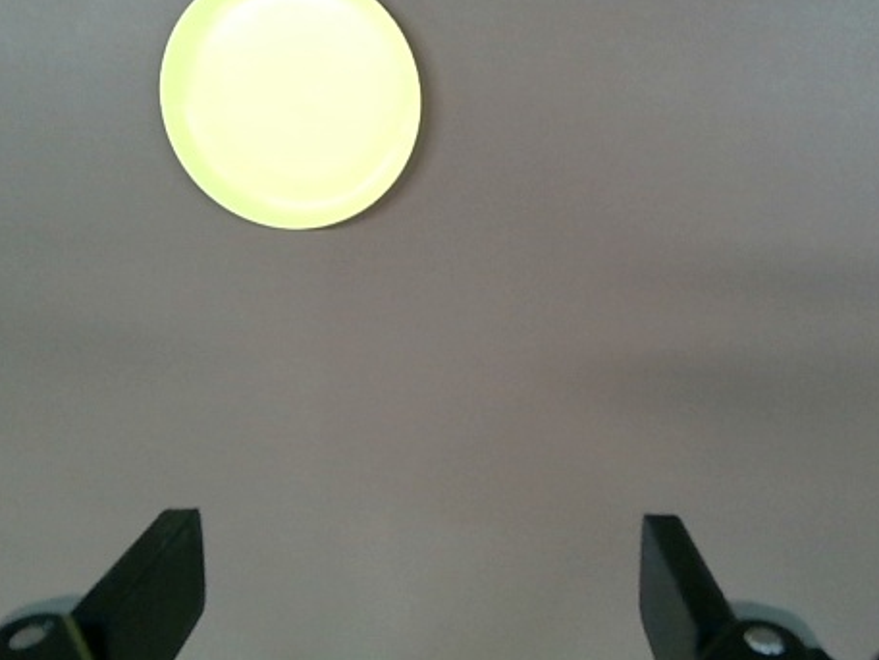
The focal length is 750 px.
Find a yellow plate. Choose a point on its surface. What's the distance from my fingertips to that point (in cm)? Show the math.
Where the fingertips would meet: pixel (429, 533), depth ~ 16.4 cm
Yellow plate: pixel (292, 95), depth ~ 54.0 cm
Forward = object depth - fingertip depth = 54.0 - 16.4 = 37.6 cm
Right of the fingertips ~ -12.5 cm
Down from the fingertips ~ -18.0 cm
Straight-line distance = sqrt(forward**2 + right**2 + down**2) = sqrt(37.6**2 + (-12.5)**2 + (-18.0)**2) = 43.5 cm
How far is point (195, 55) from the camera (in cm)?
52.9
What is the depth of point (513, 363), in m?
0.59
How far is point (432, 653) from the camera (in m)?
0.65
